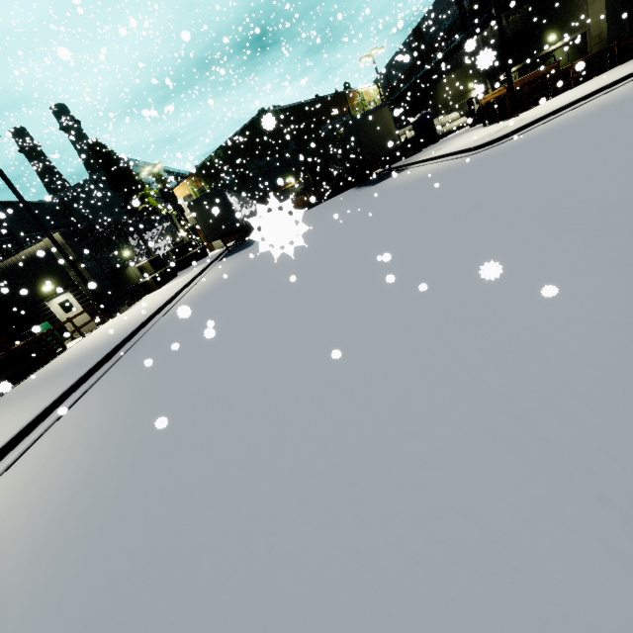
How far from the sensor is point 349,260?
767 centimetres

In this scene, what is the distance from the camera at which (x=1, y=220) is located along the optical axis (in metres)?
22.6

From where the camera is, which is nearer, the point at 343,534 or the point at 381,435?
the point at 343,534

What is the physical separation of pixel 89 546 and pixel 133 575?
2.77 feet

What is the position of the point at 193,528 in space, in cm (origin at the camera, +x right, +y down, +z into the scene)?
(-101, 175, 261)

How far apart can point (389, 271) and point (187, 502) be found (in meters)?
4.63

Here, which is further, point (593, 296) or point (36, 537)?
point (36, 537)

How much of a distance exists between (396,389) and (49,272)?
20496 millimetres

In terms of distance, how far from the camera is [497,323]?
3178 millimetres

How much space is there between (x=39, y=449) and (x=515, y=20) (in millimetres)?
34989

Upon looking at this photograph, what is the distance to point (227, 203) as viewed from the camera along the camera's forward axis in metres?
21.2

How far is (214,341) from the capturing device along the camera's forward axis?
22.1ft

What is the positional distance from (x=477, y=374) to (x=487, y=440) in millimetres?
691

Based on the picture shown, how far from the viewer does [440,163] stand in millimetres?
16297

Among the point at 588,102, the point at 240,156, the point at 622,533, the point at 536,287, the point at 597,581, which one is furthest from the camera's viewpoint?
the point at 240,156

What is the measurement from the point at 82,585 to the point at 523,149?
45.0 ft

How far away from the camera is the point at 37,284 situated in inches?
666

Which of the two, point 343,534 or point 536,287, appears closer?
point 343,534

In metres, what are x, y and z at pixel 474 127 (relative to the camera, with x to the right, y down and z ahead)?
(13.36, -16.05, 26.81)

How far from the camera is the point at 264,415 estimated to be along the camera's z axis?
11.6 ft

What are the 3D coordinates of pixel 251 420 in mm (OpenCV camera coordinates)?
(-729, 1175, 3562)

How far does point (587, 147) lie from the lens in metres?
7.26

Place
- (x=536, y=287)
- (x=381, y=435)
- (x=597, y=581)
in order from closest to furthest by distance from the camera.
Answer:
(x=597, y=581)
(x=381, y=435)
(x=536, y=287)
